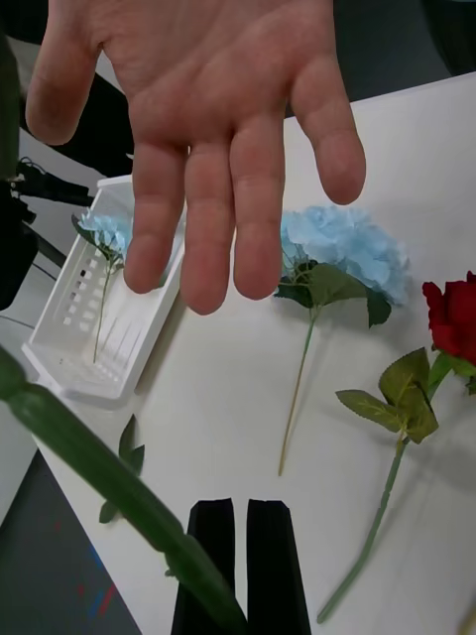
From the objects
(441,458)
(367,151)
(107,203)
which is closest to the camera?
(441,458)

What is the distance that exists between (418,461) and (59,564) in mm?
2267

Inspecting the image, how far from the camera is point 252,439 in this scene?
0.443 m

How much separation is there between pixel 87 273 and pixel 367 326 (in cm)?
59.8

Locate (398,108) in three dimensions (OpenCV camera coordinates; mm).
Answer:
(198, -252, 462)

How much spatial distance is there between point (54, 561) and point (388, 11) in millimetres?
3039

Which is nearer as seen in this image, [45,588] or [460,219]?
[460,219]

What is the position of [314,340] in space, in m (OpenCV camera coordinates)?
(0.090, 0.024, 0.430)

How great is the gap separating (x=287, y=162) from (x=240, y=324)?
0.832ft

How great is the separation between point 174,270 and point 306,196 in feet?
0.752

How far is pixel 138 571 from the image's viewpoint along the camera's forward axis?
492 mm

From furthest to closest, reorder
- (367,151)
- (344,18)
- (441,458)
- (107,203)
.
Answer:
(344,18) → (107,203) → (367,151) → (441,458)

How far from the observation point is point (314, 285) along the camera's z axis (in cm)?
39.8

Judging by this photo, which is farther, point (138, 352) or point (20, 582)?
point (20, 582)

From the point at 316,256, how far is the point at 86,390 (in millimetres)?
414

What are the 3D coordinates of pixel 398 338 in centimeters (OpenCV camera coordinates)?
(15.6, 1.9, 36.6)

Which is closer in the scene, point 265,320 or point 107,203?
point 265,320

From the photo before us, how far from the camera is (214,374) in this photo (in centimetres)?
52.1

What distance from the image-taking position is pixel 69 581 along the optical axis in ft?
6.129

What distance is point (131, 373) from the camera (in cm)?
59.3

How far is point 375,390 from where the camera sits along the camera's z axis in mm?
363

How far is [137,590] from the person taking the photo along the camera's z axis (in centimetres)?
48.2

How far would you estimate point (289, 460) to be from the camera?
0.401 m
